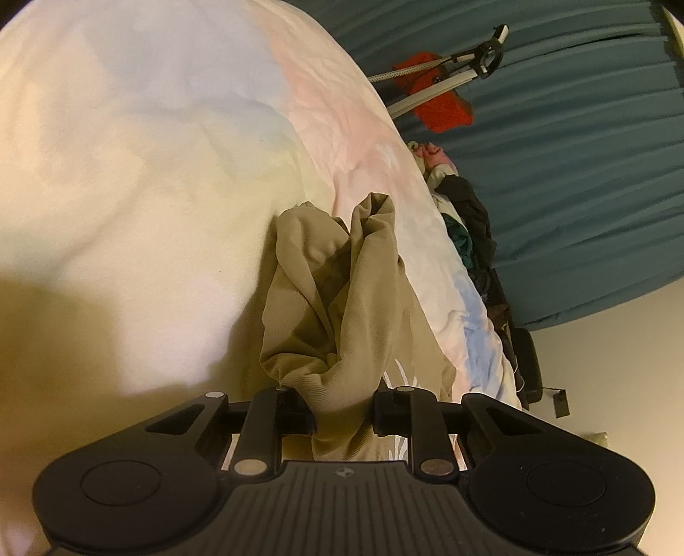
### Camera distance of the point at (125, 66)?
0.4 ft

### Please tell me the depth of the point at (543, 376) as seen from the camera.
5.7 ft

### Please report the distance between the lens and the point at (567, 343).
5.8 ft

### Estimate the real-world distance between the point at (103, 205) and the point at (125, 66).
0.3 ft

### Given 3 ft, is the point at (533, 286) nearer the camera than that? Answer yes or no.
no

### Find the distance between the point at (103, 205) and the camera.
0.4 ft

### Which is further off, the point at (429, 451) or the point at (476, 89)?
the point at (476, 89)

